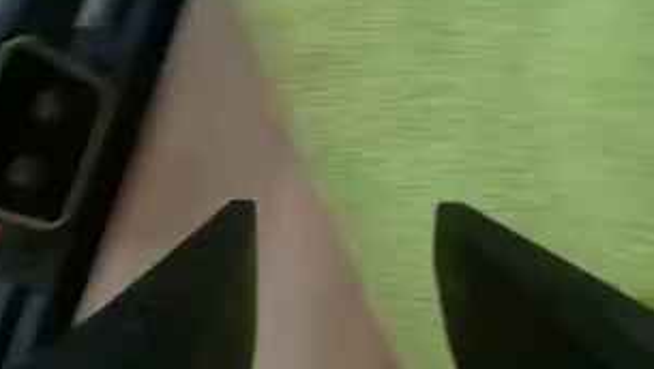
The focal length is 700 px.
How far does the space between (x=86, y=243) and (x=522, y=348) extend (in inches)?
6.26

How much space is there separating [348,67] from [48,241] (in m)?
0.102

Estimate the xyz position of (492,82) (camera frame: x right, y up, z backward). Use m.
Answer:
(0.045, 0.028, -0.192)

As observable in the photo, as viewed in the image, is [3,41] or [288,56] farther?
[288,56]

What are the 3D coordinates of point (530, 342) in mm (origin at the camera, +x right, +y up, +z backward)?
(22, -17, -78)

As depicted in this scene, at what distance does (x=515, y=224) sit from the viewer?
18.4cm

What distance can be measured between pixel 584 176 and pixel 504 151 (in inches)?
0.82

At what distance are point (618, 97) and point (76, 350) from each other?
16.1cm

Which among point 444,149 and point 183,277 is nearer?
point 183,277

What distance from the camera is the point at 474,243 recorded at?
3.69 inches

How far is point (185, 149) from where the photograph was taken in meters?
0.214

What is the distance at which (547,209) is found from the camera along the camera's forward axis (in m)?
0.183

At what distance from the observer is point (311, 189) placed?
20.0 cm

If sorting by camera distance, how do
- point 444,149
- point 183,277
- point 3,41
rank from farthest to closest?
1. point 444,149
2. point 3,41
3. point 183,277

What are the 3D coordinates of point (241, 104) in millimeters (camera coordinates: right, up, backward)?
(-27, 25, -212)

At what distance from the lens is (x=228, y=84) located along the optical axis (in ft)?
0.705

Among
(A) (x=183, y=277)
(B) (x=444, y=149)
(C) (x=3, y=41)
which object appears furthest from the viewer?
(B) (x=444, y=149)

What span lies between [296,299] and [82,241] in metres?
0.067

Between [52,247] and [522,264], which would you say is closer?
[522,264]

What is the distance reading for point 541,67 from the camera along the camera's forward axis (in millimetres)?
190

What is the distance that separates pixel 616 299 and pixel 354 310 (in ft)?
0.385

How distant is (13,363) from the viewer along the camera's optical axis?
205 millimetres

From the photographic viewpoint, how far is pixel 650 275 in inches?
6.85
